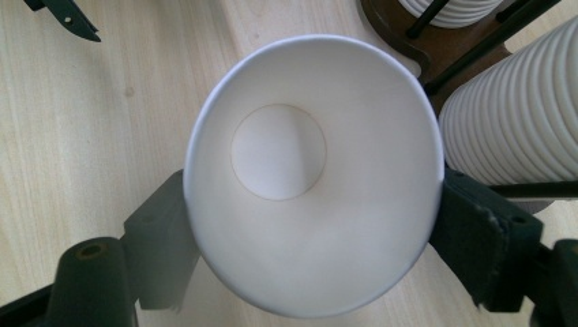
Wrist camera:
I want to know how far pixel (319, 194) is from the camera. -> 14.3 cm
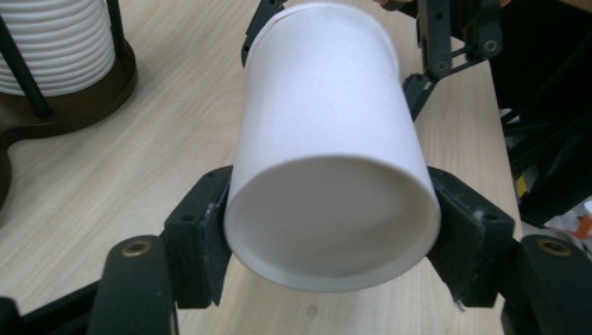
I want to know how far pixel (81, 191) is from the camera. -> 15.9 cm
